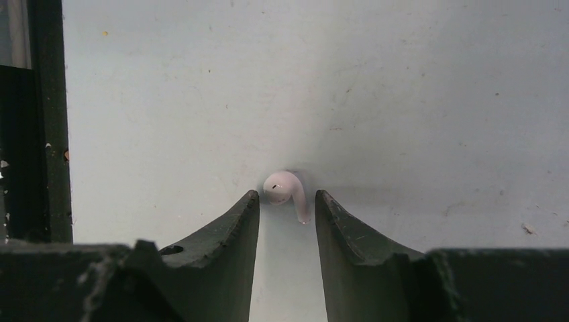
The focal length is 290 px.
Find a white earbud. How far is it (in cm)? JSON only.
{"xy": [281, 186], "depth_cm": 14.7}
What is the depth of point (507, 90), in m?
0.14
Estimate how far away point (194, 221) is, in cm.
15.6
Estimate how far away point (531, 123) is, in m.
0.14
